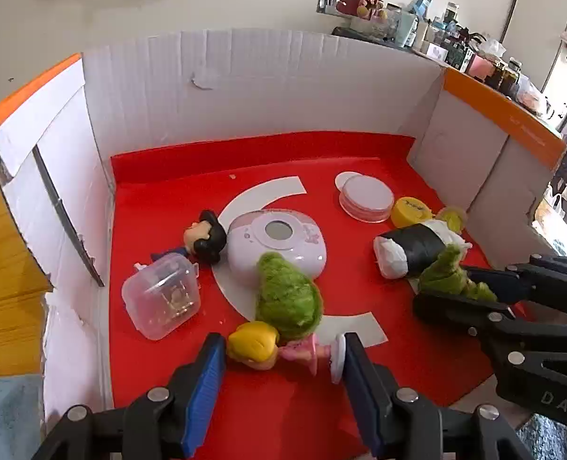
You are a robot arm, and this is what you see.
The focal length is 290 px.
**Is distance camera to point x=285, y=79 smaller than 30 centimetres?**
Yes

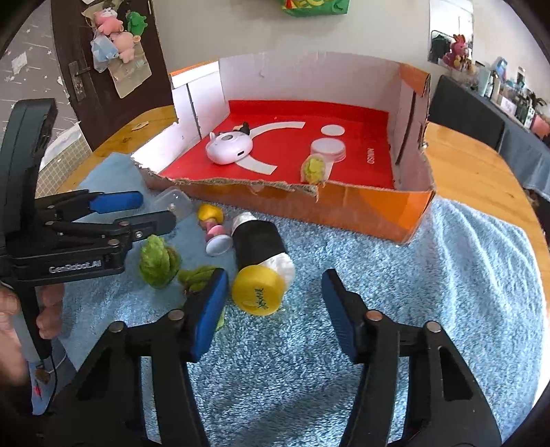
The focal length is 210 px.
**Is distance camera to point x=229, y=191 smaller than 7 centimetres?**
No

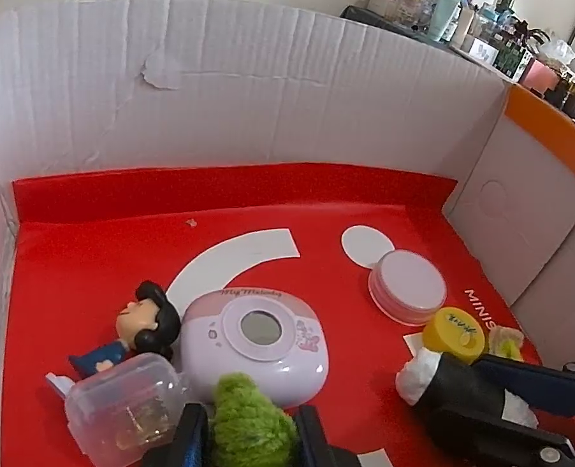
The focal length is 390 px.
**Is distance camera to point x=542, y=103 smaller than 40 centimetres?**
Yes

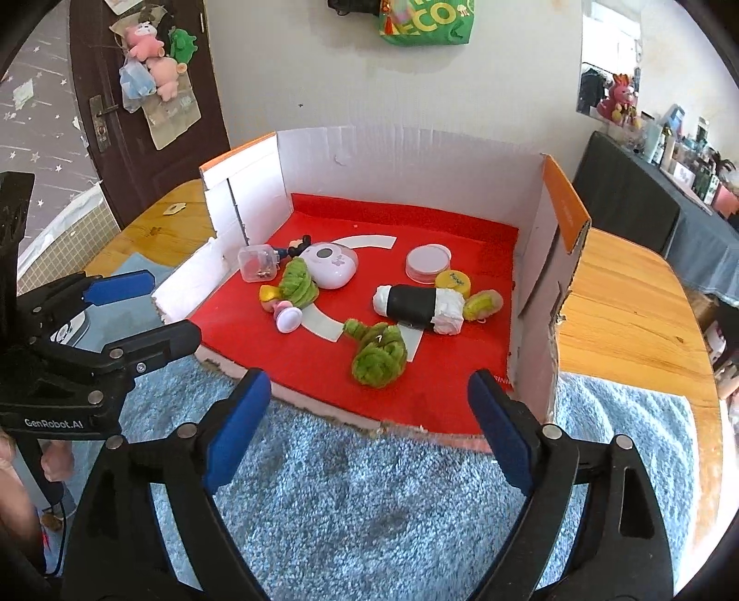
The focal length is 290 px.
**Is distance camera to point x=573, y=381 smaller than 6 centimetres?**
No

